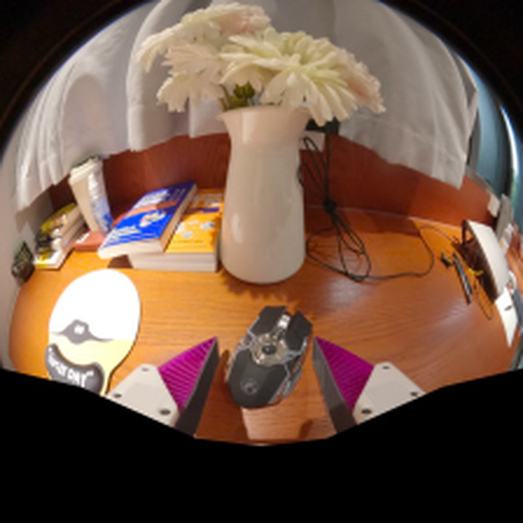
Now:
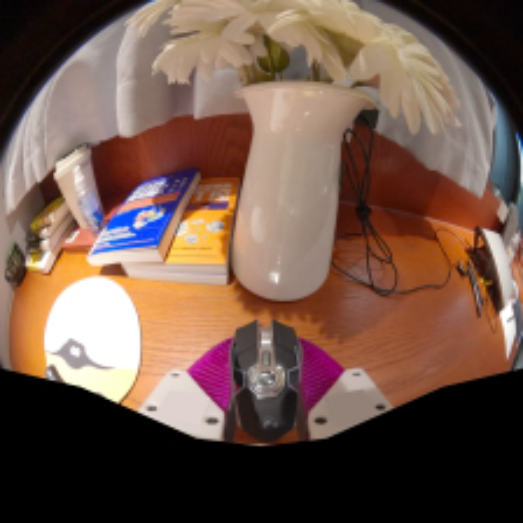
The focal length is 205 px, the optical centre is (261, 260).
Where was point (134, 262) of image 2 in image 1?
[138, 253]
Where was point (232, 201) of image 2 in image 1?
[222, 206]
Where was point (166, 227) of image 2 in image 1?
[167, 224]
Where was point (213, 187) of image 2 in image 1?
[207, 196]
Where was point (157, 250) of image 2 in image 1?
[158, 241]
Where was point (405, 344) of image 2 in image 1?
[381, 323]
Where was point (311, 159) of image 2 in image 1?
[271, 161]
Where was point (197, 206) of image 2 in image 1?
[193, 211]
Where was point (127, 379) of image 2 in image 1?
[123, 349]
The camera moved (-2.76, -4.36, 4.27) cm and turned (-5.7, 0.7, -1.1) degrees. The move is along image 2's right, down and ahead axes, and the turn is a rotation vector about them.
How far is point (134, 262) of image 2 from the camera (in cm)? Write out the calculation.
In image 1: (138, 253)
Lens distortion: too large to triangulate
Depth by eye ≈ 22.6 cm
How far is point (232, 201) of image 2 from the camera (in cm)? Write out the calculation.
In image 1: (222, 206)
Lens distortion: small
Corrected for the turn = (222, 206) rotated by (5.7, -0.7, 1.1) degrees = (219, 183)
Parallax in y = 183 - 201 = -18 px
Pixels from centre = 183 - 260 = -77 px
Depth = (focal length × move down - pixels from centre × move ahead) / parallax = (205 × (-4.36) - (-77) × 4.27) / (-18) = (-893.8 - (-328.79)) / (-18) = -565.01 / (-18) = 31.4 cm
